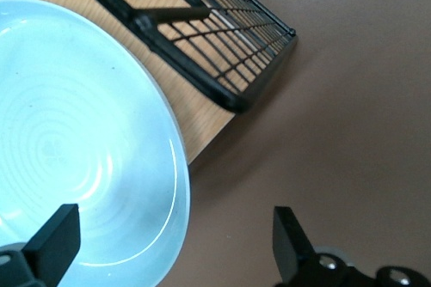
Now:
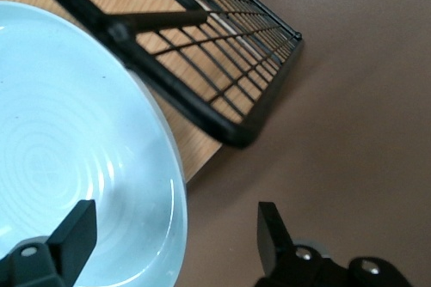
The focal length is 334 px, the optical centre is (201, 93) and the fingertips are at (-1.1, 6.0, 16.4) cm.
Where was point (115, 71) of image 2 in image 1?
[124, 62]
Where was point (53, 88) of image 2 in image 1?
[67, 78]
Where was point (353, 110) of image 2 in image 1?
[345, 103]
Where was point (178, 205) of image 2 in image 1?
[183, 183]
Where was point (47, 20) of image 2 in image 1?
[61, 15]
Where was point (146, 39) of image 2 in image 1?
[165, 29]
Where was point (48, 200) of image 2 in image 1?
[59, 183]
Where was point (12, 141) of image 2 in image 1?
[27, 128]
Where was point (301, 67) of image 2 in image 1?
[295, 61]
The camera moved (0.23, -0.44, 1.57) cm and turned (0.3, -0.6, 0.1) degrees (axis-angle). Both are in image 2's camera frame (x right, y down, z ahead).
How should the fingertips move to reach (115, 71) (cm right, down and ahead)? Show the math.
In image 1: (124, 62)
Lens distortion: small, but the parallax is too slight for a reliable depth
Depth ~ 14.9 cm
Right of the camera = (x - centre x) * depth / focal length = (115 - 201) * 14.9 / 334 = -3.8 cm
Down from the camera = (y - centre y) * depth / focal length = (71 - 93) * 14.9 / 334 = -1.0 cm
Offset = (right, down, depth) - fingertips = (-3.8, -1.0, 14.9) - (-1.1, 6.0, 16.4) = (-2.7, -7.0, -1.5) cm
Between the fingers? no
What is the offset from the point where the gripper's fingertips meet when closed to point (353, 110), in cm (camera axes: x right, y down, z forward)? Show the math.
In image 1: (345, 103)
Lens distortion: small
Corrected for the turn = (345, 103) rotated by (-0.3, 0.6, -0.1) degrees = (349, 105)
Shift in y = 105 - 110 = -5 px, too small to triangulate
Depth ~ 28.3 cm
Right of the camera = (x - centre x) * depth / focal length = (353 - 201) * 28.3 / 334 = 12.9 cm
Down from the camera = (y - centre y) * depth / focal length = (110 - 93) * 28.3 / 334 = 1.4 cm
Offset = (right, down, depth) - fingertips = (12.9, 1.4, 28.3) - (-1.1, 6.0, 16.4) = (14.0, -4.6, 11.9) cm
Between the fingers? no
